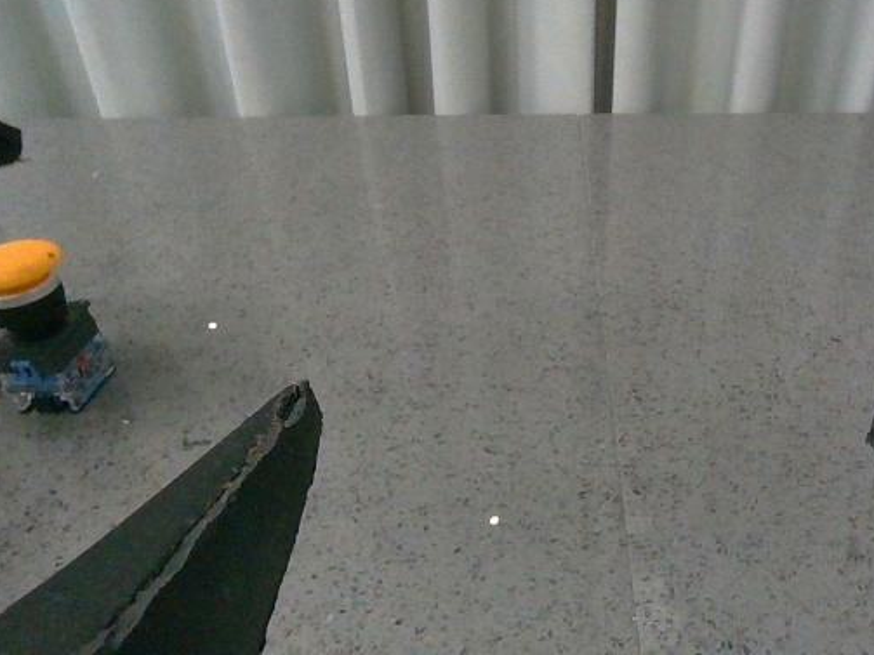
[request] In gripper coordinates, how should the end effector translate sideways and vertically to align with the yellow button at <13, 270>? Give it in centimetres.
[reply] 22.7 cm left and 8.6 cm down
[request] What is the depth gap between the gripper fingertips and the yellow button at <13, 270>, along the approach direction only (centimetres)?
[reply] 17.3 cm
